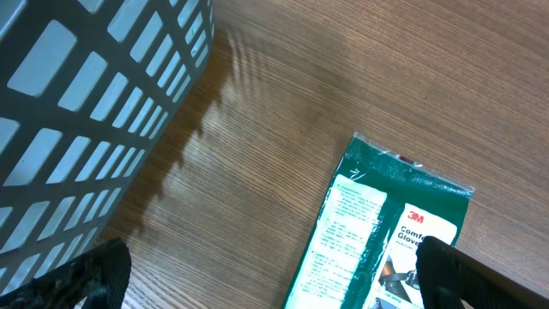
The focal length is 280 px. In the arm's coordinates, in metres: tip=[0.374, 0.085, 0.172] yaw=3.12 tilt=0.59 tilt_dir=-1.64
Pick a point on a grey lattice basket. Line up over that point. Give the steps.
Grey lattice basket: at (104, 58)
Spot straight below the gripper: (267, 214)
Gap right in the image ≈ -0.076 m
Gap up in the image ≈ 0.078 m
Image right, in the arm's axes = (cos(yaw), sin(yaw)) = (cos(3.12), sin(3.12)) = (-1.000, 0.022)
Image up, in the arm's axes = (-sin(yaw), cos(yaw)) = (-0.022, -1.000)
Move = gap right · image right + gap up · image up = -0.076 · (-1.000, 0.022) + 0.078 · (-0.022, -1.000) = (0.074, -0.080) m
New position = tip + move = (0.374, 0.085) + (0.074, -0.080) = (0.448, 0.005) m
Distance to move = √(0.074² + (-0.080)²) = 0.109 m
Lined up before the move (within 0.02 m)? 0.109 ≥ 0.02, so no
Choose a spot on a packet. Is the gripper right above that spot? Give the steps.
Packet: at (391, 204)
Spot straight below the gripper: (267, 214)
Gap right in the image ≈ 0.119 m
Gap up in the image ≈ 0.012 m
Image right, in the arm's axes = (cos(yaw), sin(yaw)) = (cos(3.12), sin(3.12)) = (-1.000, 0.022)
Image up, in the arm's axes = (-sin(yaw), cos(yaw)) = (-0.022, -1.000)
Move = gap right · image right + gap up · image up = 0.119 · (-1.000, 0.022) + 0.012 · (-0.022, -1.000) = (-0.119, -0.009) m
New position = tip + move = (0.374, 0.085) + (-0.119, -0.009) = (0.255, 0.076) m
Distance to move = √((-0.119)² + (-0.009)²) = 0.119 m
Lined up (within 0.02 m)? 0.119 ≥ 0.02, so no
